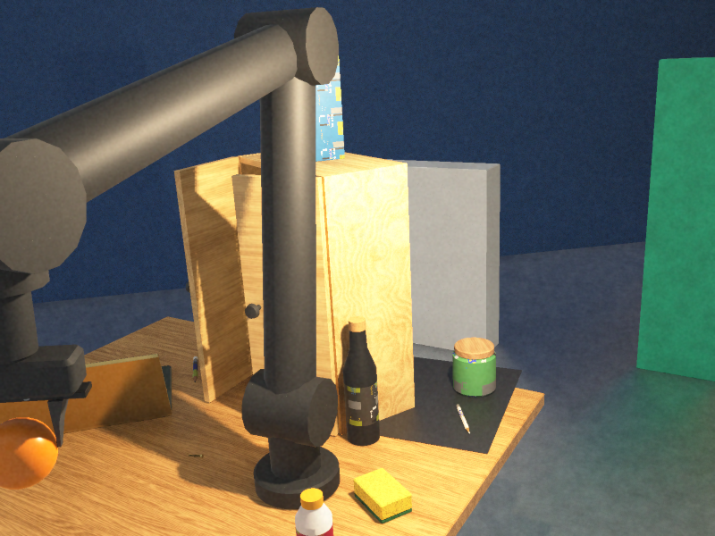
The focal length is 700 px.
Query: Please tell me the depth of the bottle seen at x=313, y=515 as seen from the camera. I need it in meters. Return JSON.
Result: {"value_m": 0.93}
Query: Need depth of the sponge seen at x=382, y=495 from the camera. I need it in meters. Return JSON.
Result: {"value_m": 1.06}
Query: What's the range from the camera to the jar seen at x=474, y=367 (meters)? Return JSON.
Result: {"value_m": 1.38}
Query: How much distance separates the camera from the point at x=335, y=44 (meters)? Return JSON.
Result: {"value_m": 1.03}
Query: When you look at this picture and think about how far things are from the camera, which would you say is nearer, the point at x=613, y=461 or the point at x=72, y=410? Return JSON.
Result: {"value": "point at x=72, y=410"}
